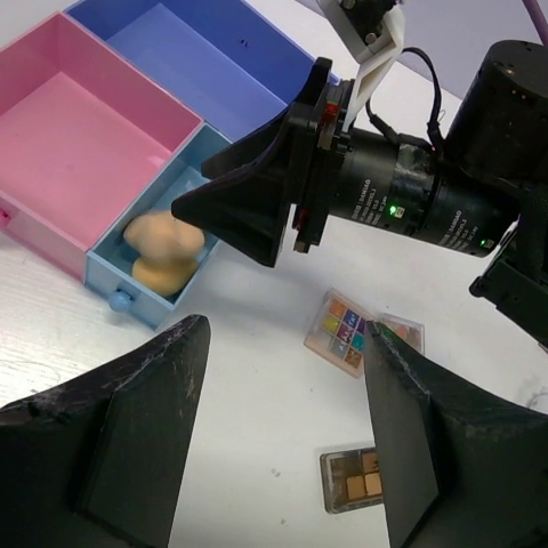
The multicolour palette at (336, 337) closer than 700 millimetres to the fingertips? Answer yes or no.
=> yes
